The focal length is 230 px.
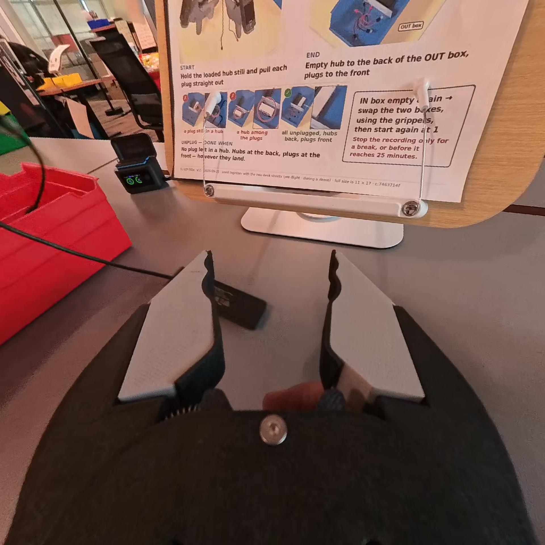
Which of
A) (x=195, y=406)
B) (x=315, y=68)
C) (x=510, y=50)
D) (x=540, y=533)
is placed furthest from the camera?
(x=315, y=68)

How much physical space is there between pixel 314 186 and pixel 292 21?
0.432 ft

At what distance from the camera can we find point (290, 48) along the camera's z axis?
195 mm

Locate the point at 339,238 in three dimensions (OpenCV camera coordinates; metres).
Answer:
(0.088, -0.044, 0.298)

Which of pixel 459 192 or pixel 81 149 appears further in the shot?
pixel 81 149

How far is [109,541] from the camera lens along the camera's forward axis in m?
0.036

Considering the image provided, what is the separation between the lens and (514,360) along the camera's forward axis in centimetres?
18.2

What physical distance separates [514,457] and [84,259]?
0.448m

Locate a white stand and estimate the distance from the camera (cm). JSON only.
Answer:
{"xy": [321, 227], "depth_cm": 31.9}

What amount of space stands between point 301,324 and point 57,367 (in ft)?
0.815

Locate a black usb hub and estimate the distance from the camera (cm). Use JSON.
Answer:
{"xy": [240, 308], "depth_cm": 24.6}

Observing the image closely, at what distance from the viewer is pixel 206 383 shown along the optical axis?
71 mm

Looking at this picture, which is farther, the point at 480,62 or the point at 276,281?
the point at 276,281

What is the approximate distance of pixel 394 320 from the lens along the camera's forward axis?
8.3 cm

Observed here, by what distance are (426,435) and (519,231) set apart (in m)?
0.351

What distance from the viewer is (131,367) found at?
0.218 feet

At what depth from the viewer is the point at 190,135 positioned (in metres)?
0.248

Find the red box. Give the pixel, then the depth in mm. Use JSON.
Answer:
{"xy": [59, 236], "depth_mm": 265}

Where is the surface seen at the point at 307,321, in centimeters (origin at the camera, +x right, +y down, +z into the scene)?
(3.5, 4.9, 22.8)

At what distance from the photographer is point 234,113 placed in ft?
0.747
